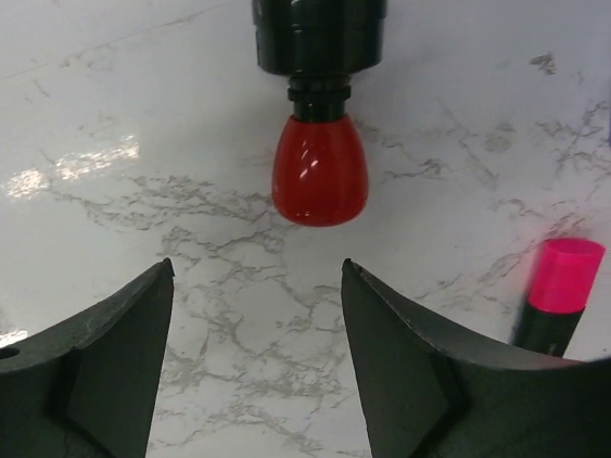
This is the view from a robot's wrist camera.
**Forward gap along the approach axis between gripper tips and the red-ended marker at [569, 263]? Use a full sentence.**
The remaining forward travel before the fingers are even with the red-ended marker at [569, 263] is 2.5 cm.

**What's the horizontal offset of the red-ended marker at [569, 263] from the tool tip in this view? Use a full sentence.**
Taken left-right from the claw, the red-ended marker at [569, 263] is located 14.1 cm right.

